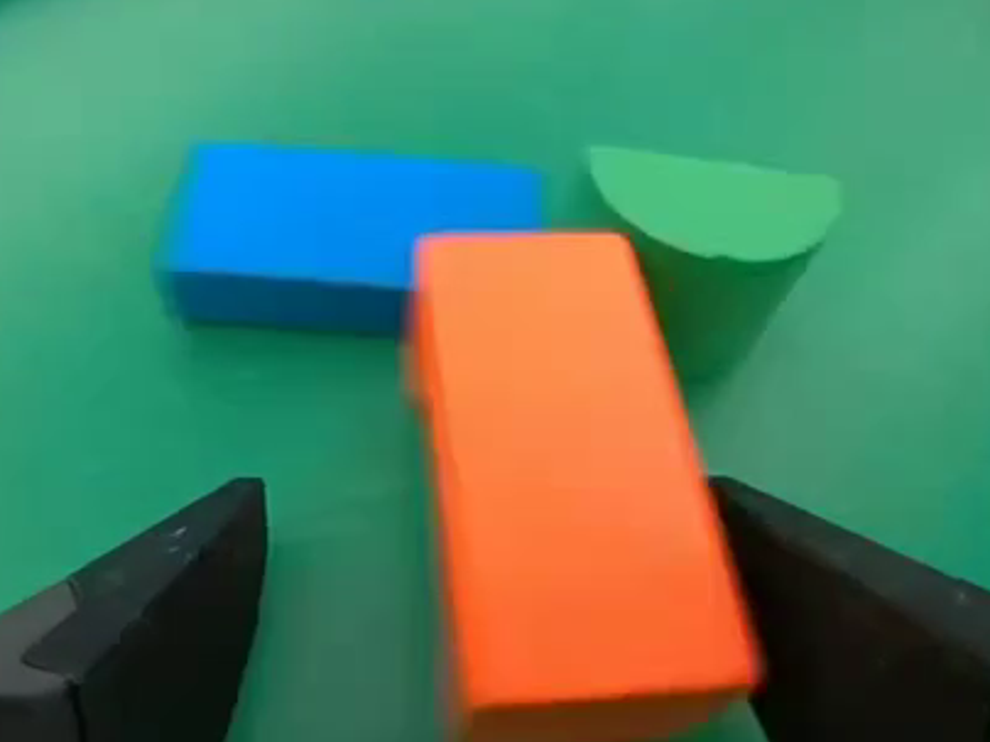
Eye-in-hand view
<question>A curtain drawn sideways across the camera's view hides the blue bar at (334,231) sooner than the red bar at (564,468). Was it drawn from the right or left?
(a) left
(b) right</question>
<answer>a</answer>
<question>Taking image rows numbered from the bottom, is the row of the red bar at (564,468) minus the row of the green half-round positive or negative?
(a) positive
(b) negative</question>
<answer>b</answer>
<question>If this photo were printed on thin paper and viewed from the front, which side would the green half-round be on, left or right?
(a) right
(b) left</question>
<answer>a</answer>
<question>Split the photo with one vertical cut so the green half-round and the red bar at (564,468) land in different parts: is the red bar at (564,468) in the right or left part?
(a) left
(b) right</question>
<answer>a</answer>
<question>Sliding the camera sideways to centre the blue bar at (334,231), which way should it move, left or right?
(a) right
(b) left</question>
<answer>b</answer>
